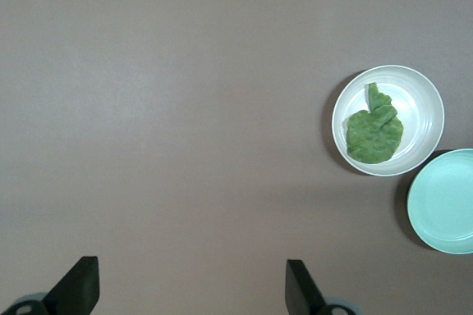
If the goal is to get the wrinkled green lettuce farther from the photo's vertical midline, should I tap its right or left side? Left.
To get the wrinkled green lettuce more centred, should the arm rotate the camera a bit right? Yes.
